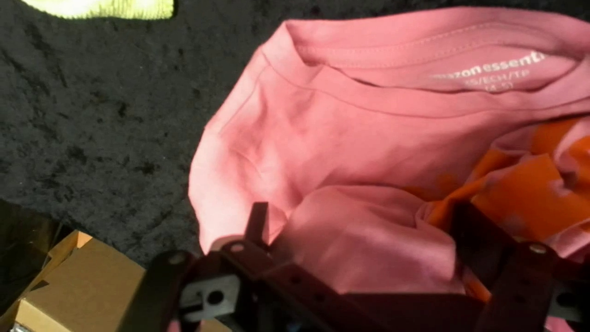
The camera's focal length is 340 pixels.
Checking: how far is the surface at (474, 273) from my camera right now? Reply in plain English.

It's 13.8 cm away.

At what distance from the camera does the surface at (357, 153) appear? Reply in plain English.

About 16.9 cm.

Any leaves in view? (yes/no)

no

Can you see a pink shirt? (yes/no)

yes

